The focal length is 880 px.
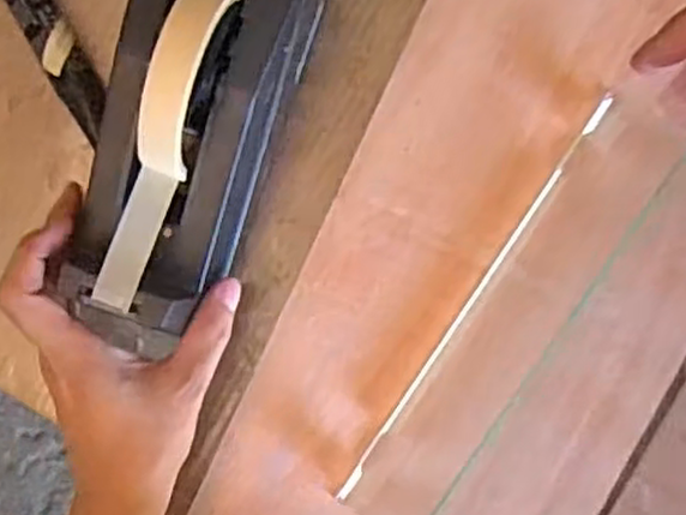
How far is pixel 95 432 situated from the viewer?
0.399 metres

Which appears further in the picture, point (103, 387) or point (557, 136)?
point (557, 136)

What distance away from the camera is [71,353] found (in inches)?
15.54

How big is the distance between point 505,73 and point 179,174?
0.605ft

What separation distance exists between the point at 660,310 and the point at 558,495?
0.360 feet

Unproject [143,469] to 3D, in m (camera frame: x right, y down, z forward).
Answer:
(-0.096, 0.102, 0.403)

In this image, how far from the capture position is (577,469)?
1.569 ft

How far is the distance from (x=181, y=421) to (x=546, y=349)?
0.655 feet

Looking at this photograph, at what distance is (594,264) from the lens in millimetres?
478

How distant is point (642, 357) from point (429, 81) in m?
0.181

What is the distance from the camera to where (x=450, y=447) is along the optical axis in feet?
1.576

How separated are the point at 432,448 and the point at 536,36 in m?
0.219

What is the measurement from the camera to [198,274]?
1.377 ft

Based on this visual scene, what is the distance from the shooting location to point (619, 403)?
47.8 centimetres

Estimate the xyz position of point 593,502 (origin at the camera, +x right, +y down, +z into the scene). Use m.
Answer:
(0.133, 0.133, 0.479)

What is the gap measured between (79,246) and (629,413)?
297mm

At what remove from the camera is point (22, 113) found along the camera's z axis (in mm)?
488

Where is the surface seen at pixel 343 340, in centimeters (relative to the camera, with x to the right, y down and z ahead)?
(-0.1, 4.6, 47.6)

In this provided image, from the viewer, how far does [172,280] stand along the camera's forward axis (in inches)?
16.32
